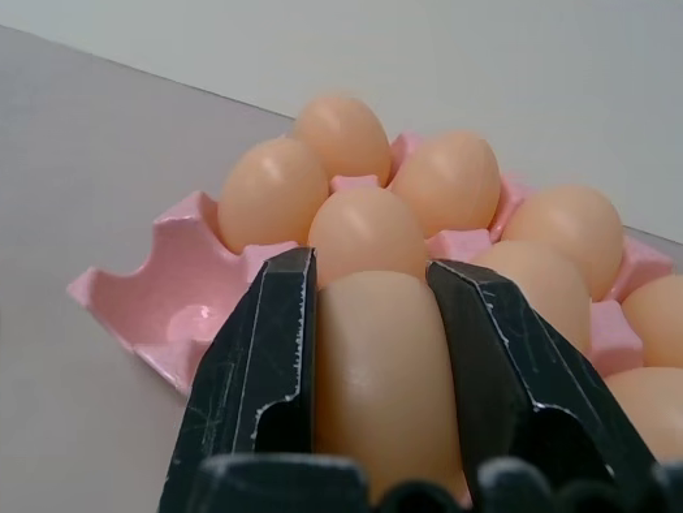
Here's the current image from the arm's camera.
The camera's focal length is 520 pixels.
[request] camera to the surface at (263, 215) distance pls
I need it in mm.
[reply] 174 mm
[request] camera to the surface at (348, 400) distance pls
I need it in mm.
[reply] 75 mm
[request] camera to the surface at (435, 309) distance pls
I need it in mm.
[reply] 87 mm
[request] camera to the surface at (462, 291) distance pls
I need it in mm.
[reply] 80 mm
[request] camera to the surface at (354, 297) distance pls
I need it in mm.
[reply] 85 mm
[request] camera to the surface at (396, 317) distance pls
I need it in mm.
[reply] 81 mm
